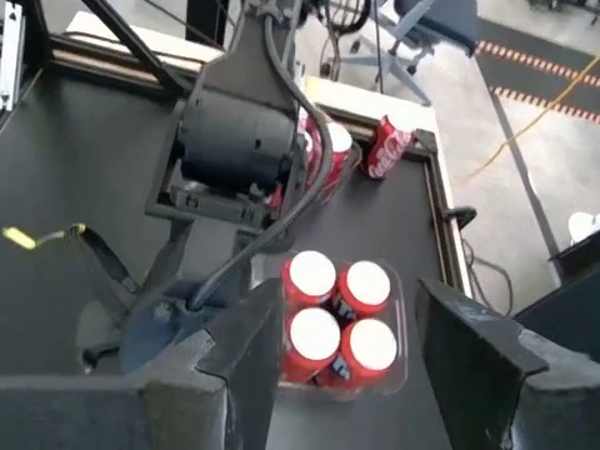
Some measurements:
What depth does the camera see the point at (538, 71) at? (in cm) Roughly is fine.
309

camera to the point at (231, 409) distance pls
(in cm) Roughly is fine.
6

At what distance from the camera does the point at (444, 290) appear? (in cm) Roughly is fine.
9

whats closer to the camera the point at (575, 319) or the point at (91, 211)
point at (91, 211)

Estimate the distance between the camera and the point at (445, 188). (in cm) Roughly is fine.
78

